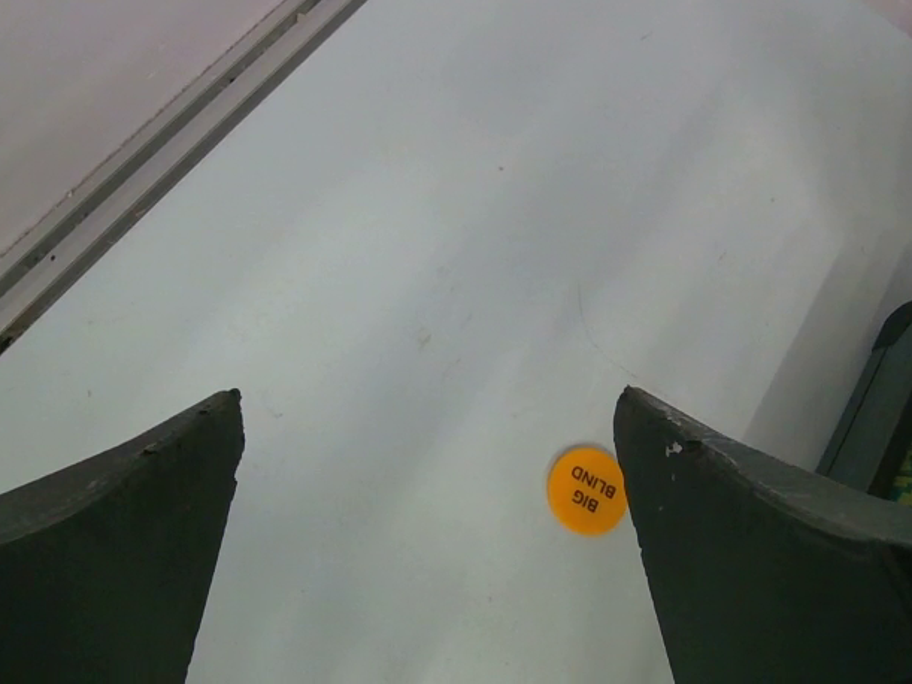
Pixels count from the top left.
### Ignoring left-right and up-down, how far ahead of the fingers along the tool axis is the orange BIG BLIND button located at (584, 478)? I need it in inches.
3.6 in

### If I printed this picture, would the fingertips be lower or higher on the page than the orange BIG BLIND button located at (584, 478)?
Higher

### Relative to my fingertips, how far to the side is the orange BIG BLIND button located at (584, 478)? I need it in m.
Right: 0.089 m

